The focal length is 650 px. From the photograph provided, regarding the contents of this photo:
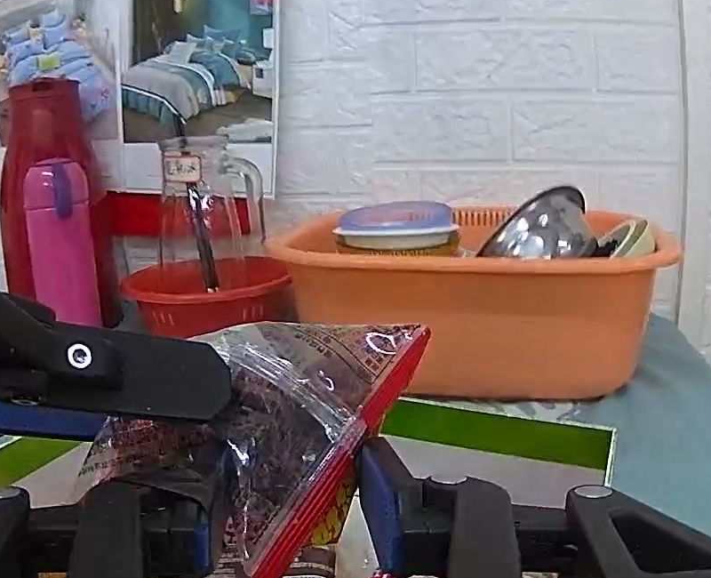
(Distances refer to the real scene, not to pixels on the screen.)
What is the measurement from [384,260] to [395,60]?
1.033ft

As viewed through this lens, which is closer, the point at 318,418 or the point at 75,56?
the point at 318,418

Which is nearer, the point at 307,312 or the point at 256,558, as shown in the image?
the point at 256,558

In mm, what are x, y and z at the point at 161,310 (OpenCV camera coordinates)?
(-183, 21, 609)

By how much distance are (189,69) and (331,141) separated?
178 millimetres

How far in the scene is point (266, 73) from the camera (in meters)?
0.68

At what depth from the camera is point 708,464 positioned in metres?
0.38

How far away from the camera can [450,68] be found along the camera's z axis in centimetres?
66.5

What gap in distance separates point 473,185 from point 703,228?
261 mm

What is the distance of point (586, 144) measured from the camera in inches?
25.90

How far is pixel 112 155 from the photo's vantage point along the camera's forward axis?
73.5cm

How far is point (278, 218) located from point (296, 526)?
63.5cm

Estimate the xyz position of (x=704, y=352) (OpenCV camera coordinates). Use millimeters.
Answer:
(401, 72, 684)

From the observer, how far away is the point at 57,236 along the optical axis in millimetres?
566

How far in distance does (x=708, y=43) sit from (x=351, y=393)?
660mm

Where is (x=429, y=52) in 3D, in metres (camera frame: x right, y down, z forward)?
(0.081, -0.247, 0.664)

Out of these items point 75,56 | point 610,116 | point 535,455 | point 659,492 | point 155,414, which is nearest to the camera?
point 155,414

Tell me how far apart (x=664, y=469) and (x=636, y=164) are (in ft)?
1.24

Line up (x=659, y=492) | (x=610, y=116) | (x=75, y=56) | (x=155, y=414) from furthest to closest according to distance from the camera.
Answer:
(x=75, y=56) > (x=610, y=116) > (x=659, y=492) > (x=155, y=414)

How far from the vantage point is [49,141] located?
2.092ft

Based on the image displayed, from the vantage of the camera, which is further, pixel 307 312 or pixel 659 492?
pixel 307 312

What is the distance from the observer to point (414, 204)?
60.0cm

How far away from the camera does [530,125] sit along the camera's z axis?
665 mm
